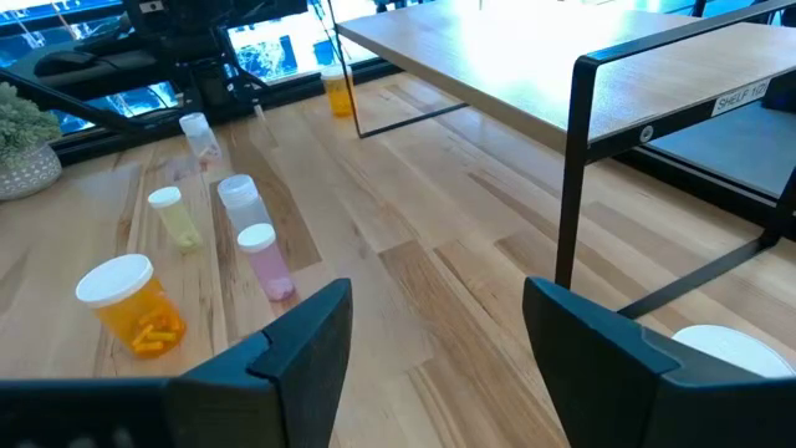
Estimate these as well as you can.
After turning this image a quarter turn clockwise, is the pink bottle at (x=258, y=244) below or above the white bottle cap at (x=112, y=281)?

Below.

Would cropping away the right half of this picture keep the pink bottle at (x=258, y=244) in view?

Yes.

